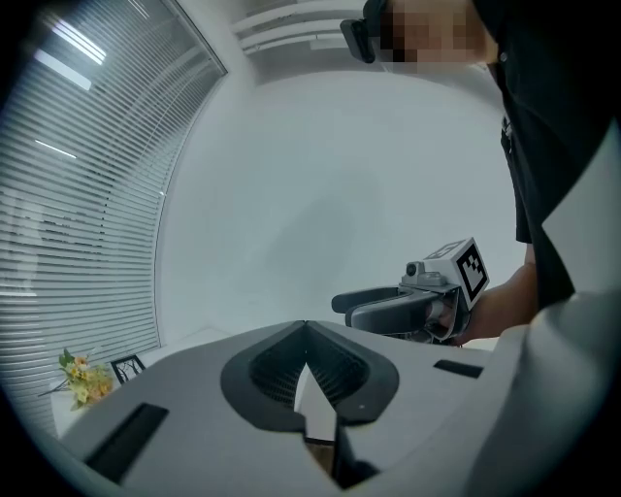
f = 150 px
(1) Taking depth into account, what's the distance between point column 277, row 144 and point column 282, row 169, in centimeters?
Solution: 18.2
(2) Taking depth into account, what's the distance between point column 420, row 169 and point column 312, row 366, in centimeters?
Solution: 85.6
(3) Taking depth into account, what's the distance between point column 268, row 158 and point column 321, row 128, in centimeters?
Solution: 33.7
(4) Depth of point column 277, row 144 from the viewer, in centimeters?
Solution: 70.1
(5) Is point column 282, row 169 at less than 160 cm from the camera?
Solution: yes
